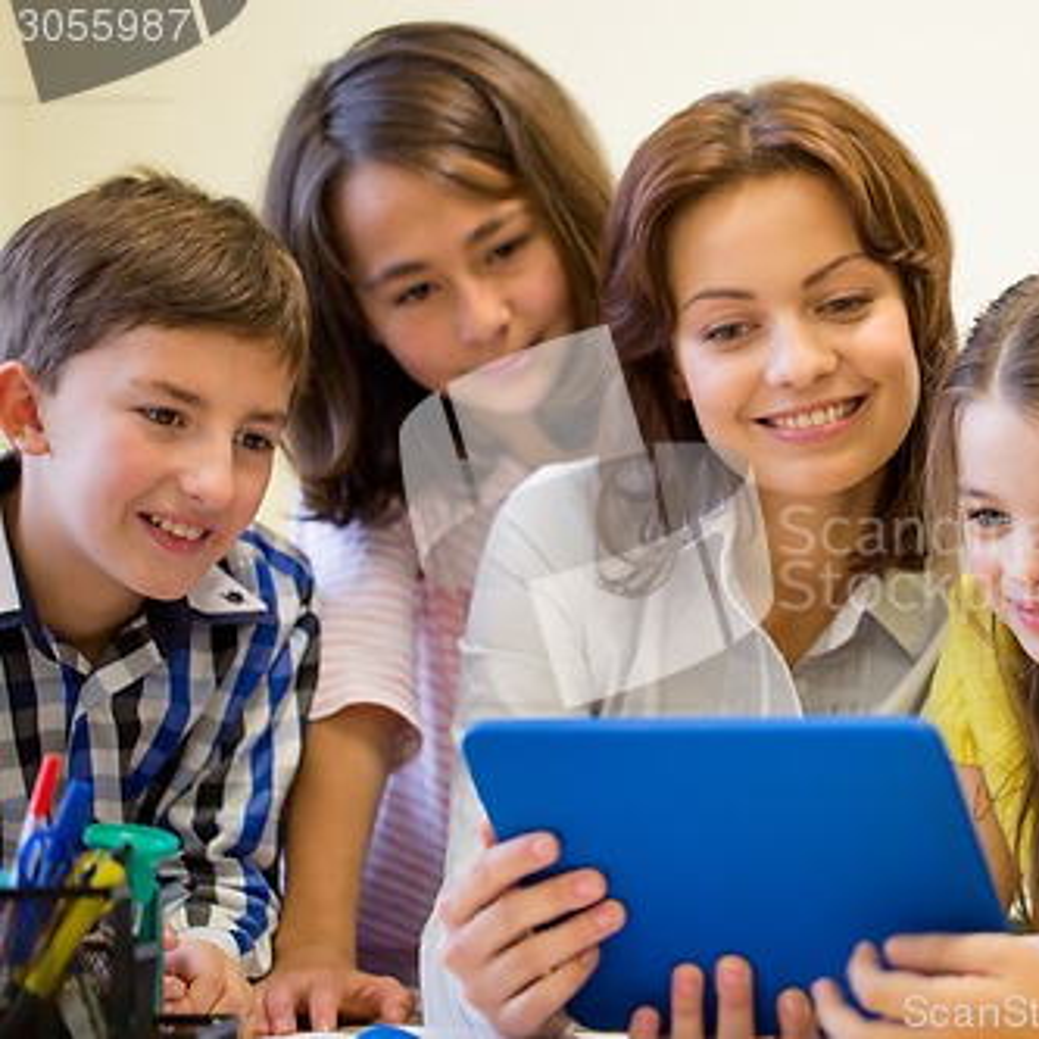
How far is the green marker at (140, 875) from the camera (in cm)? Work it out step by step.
Edge pixels: (142, 824), (142, 941)
Real span parallel to the image plane: about 5.3 cm
Span in pixels = 941 - 824 = 117 px
Focal length: about 2060 px
Distance = focal length * real span / span in pixels = 2060 * 5.3 / 117 = 93.3 cm
